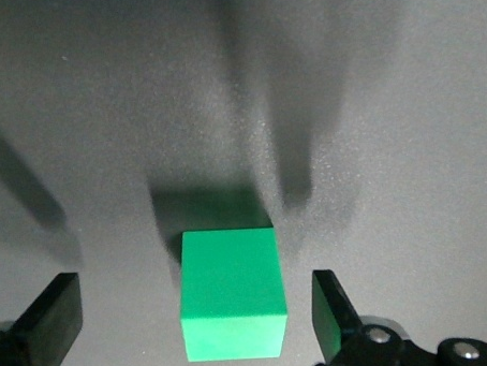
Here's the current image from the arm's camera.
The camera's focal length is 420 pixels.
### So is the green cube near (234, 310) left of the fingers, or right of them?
Right.

